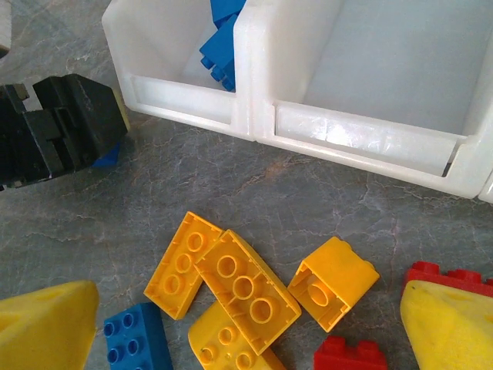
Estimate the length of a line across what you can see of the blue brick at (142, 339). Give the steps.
True size ≈ 3.5 cm
Edge pixels: (108, 347), (164, 335)
Apparent size = √((164 − 108)² + (347 − 335)²) = 57 px
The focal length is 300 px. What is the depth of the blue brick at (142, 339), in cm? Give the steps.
Depth = focal length × true size ÷ apparent size = 300 × 3.5 ÷ 57 = 18.4 cm
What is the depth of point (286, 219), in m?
0.20
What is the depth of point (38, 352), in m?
0.07
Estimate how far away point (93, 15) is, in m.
0.36
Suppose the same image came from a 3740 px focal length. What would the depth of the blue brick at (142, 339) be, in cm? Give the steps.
Depth = focal length × true size ÷ apparent size = 3740 × 3.5 ÷ 57 = 229.6 cm
